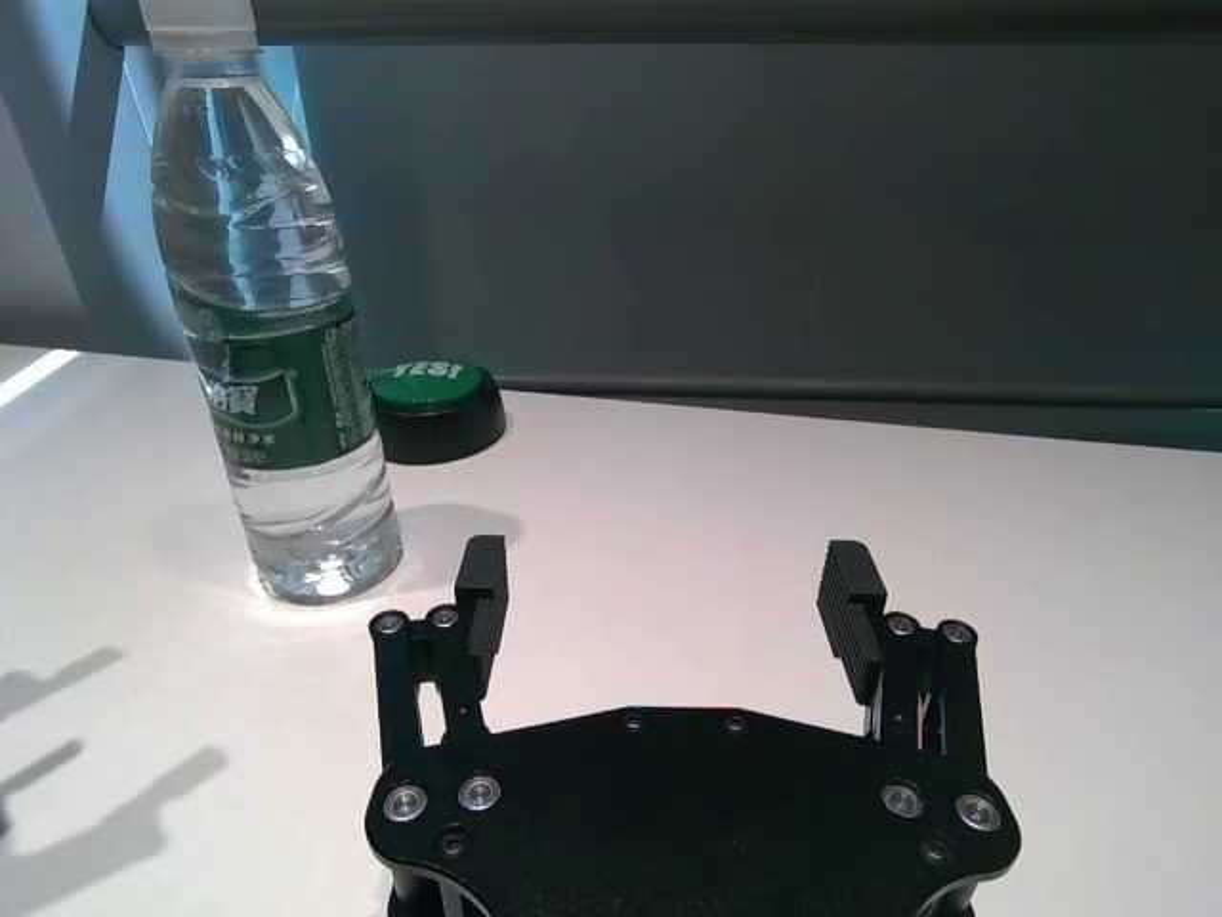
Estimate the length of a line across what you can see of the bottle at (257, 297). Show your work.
Physical size ~ 5.9 cm
Endpoints: (179, 318), (349, 273)
Apparent size = sqrt((349 - 179)**2 + (318 - 273)**2) = 176 px
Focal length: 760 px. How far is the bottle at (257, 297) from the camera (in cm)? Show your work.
Depth = focal length * physical size / apparent size = 760 * 5.9 / 176 = 25.5 cm
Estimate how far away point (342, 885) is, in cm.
21.3
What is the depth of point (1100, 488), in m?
0.39
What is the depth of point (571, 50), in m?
0.81
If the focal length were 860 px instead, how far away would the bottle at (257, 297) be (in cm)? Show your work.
Depth = focal length * physical size / apparent size = 860 * 5.9 / 176 = 28.8 cm
